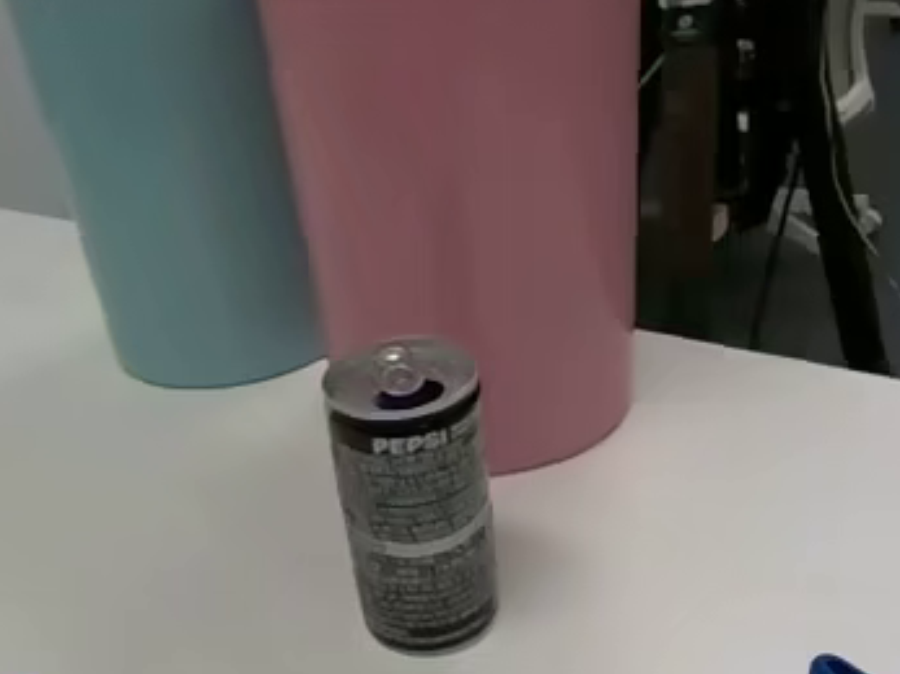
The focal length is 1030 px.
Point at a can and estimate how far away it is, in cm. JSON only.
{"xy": [408, 499], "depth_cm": 33.1}
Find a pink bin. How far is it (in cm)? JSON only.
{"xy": [457, 172], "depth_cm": 38.6}
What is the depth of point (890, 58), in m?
4.181
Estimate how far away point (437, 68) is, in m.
0.365
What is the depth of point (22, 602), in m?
0.417
